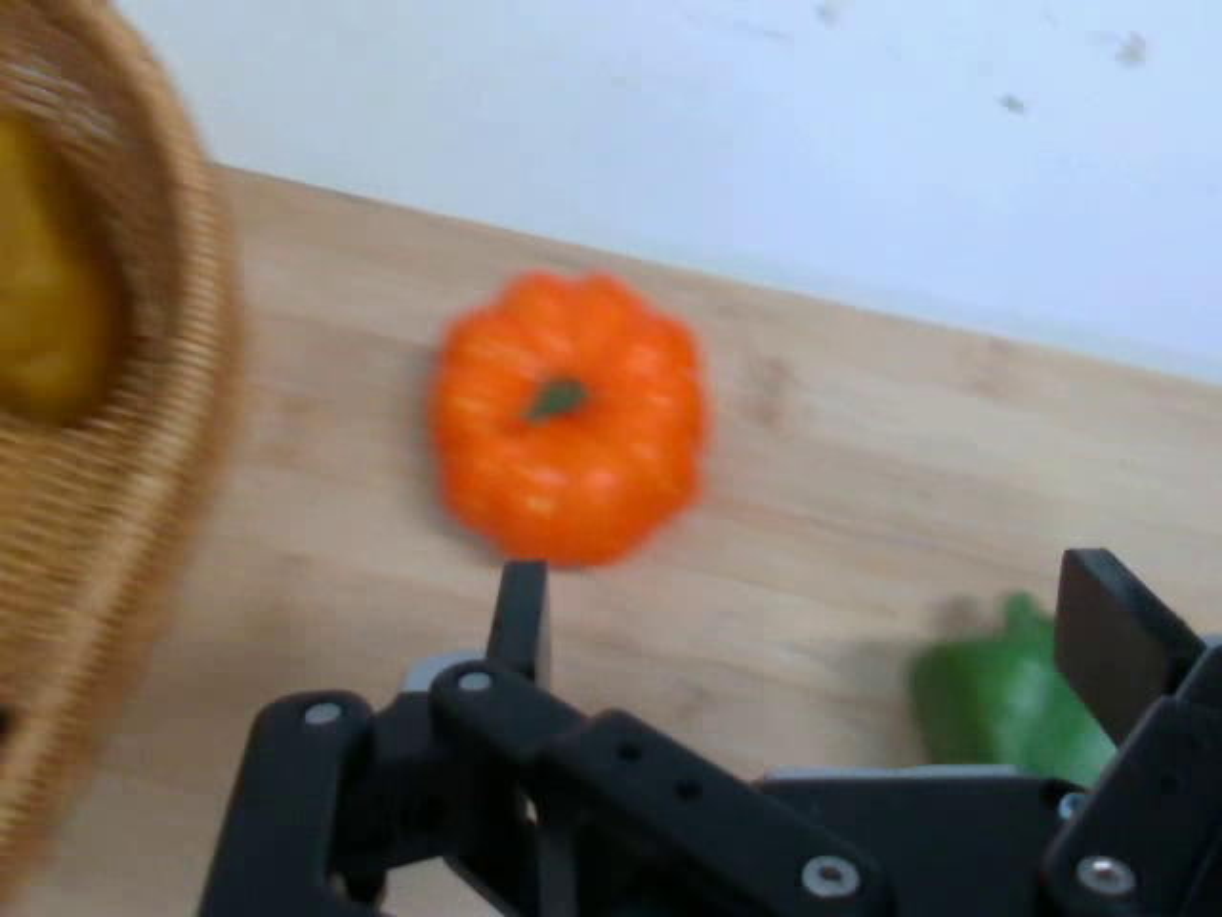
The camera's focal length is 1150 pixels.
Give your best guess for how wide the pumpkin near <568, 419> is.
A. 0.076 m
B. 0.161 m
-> A.
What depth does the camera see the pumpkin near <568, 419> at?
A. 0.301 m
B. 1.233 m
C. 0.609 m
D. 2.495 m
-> A.
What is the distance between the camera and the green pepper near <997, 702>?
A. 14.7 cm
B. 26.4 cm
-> B.
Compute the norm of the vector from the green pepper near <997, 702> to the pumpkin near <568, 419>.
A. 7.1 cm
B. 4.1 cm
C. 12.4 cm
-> C.
